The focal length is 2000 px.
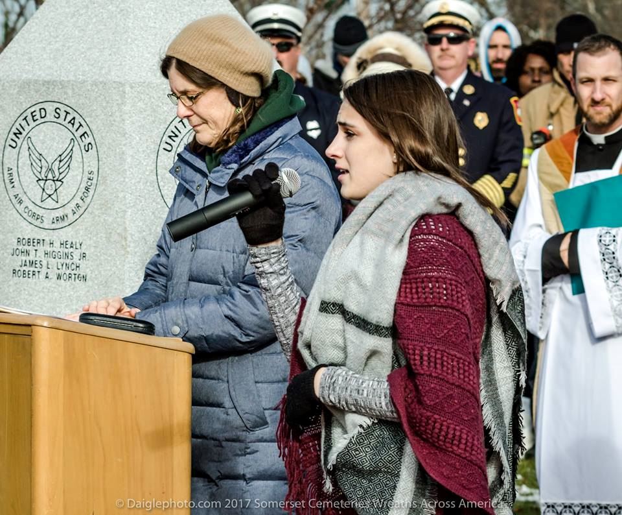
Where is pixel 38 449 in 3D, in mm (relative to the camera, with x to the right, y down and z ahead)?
(-662, 466, 4848)

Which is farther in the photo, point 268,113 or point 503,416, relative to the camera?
point 268,113

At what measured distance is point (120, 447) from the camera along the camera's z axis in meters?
5.40

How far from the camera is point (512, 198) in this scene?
12.5 m

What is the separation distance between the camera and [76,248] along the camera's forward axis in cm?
898

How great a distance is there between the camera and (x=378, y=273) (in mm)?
5090

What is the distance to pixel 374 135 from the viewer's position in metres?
5.50

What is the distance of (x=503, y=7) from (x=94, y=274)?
84.4 feet

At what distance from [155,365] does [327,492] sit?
0.67 m

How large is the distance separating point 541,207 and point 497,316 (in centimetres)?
464

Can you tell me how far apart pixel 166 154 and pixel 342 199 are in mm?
2929

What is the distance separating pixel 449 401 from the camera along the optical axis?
4852 mm

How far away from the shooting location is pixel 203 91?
6.88 metres

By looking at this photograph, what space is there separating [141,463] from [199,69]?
175cm

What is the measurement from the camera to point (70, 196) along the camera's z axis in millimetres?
8986

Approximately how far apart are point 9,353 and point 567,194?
4.96m

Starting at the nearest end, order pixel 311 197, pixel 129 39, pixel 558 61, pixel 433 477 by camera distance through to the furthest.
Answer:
pixel 433 477
pixel 311 197
pixel 129 39
pixel 558 61

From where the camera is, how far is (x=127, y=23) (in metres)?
8.90

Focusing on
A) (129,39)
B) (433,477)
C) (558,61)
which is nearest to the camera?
(433,477)

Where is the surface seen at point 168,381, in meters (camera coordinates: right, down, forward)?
(-0.41, 0.36, 5.78)

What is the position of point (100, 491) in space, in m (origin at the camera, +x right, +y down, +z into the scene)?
(-0.55, 0.61, 5.23)

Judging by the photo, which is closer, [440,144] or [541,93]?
[440,144]

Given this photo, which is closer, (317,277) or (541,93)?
(317,277)
